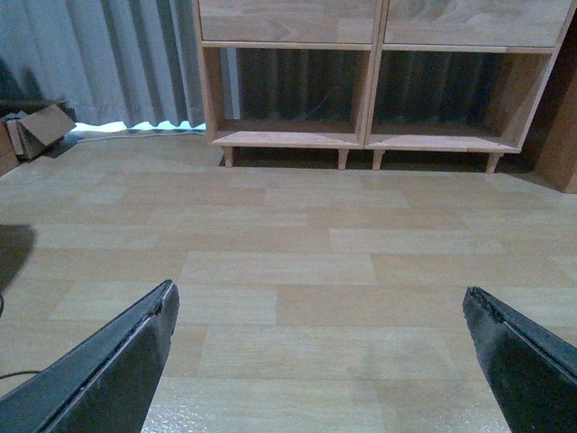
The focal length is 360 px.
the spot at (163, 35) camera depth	1.56 m.
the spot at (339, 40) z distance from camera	1.19 m.
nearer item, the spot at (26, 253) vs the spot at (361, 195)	The spot at (26, 253).
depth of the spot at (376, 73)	1.29 m.
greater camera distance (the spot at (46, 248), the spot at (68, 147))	The spot at (68, 147).
